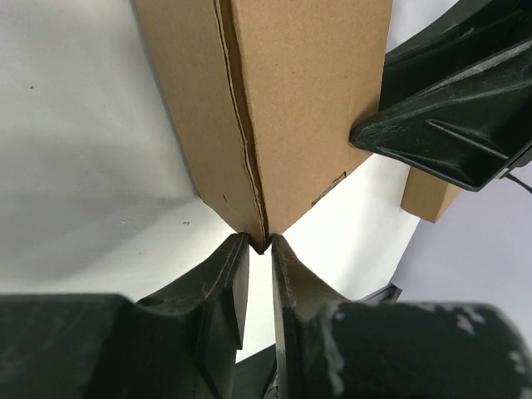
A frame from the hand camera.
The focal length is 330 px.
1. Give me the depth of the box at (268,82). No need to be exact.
10 cm.
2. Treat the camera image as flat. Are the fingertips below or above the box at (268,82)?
Below.
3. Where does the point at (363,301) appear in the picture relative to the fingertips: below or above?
Below.
